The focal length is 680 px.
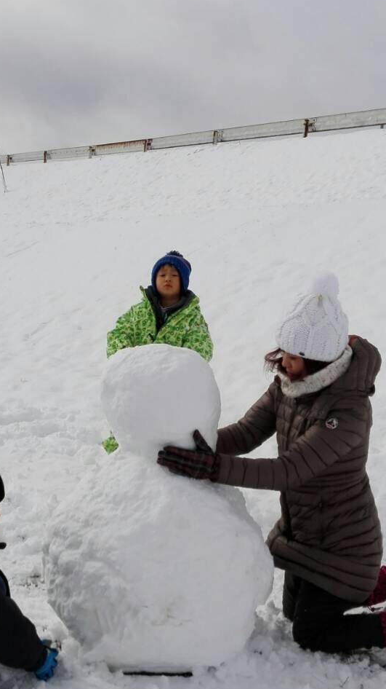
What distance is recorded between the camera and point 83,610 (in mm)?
2897

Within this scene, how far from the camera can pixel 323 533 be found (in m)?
3.24

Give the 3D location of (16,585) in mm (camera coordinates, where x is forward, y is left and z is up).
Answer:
(3620, 983, -1341)

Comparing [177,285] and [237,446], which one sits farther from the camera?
[177,285]

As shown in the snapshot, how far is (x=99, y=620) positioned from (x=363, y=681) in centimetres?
121

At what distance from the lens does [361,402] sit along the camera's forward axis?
3.11 m

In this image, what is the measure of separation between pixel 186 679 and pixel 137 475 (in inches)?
35.8

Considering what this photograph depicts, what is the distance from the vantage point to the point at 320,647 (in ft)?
10.2

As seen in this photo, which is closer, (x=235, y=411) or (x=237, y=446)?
(x=237, y=446)

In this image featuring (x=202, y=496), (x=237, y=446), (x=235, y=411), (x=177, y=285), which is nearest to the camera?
(x=202, y=496)

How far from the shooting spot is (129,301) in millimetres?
9902

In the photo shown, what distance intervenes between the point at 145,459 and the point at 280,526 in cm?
89

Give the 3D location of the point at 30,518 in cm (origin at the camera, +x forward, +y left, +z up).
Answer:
(437, 108, -116)

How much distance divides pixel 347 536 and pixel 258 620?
660 millimetres

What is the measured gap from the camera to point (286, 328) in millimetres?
3072

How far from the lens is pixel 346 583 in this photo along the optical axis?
3155mm

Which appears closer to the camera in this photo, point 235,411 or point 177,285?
point 177,285

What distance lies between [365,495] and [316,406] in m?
0.55

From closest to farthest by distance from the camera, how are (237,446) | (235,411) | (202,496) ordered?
(202,496)
(237,446)
(235,411)

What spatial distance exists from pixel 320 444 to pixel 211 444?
1.62ft

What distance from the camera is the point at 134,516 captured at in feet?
9.54

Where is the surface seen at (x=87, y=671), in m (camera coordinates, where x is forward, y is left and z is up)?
(2.83, 0.46, -1.43)

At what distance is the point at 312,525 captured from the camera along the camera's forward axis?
3262 mm
